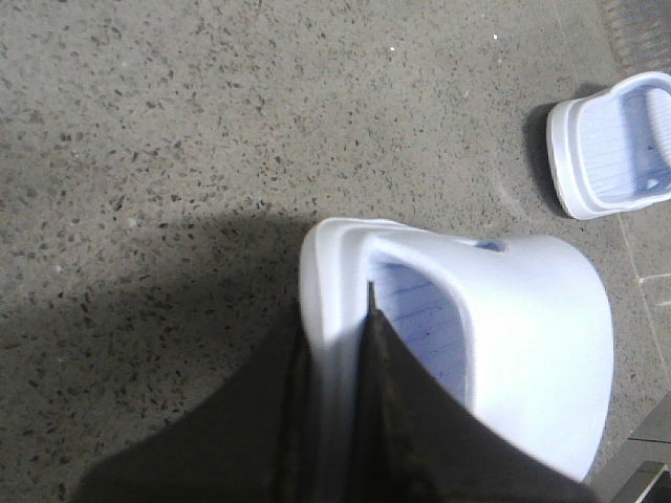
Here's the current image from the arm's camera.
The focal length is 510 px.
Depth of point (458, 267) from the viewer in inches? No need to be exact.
6 inches.
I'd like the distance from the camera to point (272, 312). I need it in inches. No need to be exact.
8 inches.
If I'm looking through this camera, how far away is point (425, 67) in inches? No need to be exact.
11 inches.
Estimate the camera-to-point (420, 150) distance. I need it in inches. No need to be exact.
11 inches.
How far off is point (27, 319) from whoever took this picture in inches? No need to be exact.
6 inches.
